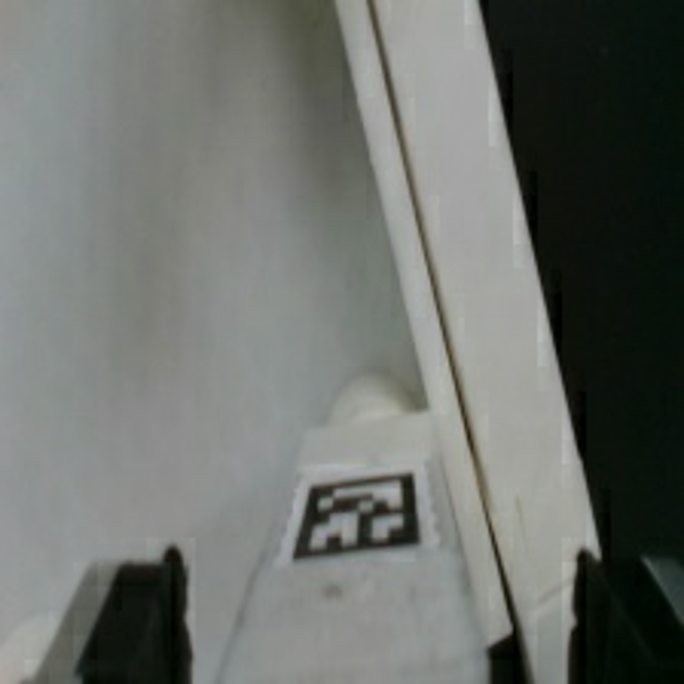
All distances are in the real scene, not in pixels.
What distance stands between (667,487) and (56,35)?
0.621 ft

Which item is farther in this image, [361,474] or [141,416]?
[141,416]

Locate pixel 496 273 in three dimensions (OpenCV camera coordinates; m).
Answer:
(0.033, -0.008, 0.108)

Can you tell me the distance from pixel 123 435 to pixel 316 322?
0.207 ft

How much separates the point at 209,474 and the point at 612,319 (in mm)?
119

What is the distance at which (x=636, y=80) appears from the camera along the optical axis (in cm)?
12.8

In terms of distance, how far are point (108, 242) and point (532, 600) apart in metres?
0.128

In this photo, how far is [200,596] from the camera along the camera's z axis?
0.151 meters

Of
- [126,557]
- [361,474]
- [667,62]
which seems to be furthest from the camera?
[126,557]

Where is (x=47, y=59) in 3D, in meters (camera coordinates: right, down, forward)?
(-0.086, -0.045, 0.139)

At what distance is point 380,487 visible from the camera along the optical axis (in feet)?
0.295

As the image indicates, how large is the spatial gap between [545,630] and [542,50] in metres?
0.084

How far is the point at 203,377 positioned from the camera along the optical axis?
14.4 cm

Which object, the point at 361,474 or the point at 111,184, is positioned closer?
the point at 361,474

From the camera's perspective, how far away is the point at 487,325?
0.109m

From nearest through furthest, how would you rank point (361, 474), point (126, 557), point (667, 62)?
1. point (361, 474)
2. point (667, 62)
3. point (126, 557)

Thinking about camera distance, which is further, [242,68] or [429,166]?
[242,68]

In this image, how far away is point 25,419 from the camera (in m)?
0.150

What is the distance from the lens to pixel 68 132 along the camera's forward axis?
5.53 inches

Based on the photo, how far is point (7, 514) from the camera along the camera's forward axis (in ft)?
0.506

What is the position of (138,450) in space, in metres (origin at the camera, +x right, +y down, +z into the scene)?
(-0.064, 0.020, 0.148)

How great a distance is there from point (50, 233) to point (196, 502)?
2.46 inches

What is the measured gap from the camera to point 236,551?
149 mm
